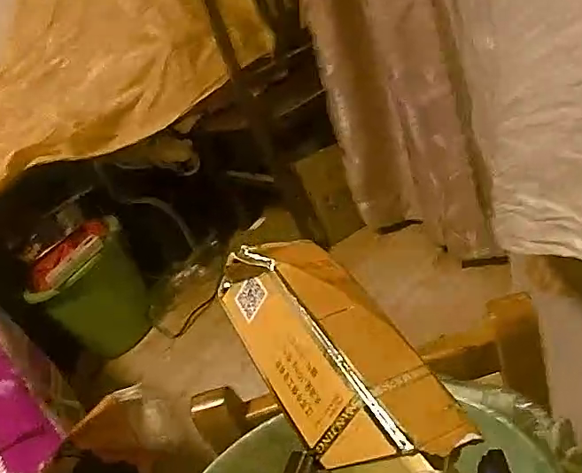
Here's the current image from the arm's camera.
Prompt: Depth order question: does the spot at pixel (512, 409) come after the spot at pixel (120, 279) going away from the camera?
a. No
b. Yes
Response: a.

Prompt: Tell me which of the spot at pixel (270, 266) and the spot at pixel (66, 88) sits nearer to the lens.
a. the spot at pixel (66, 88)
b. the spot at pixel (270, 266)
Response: b.

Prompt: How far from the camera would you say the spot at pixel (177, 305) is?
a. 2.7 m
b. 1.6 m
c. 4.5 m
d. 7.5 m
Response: b.

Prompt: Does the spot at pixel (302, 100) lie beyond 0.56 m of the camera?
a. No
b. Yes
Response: b.

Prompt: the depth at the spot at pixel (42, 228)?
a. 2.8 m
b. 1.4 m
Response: b.

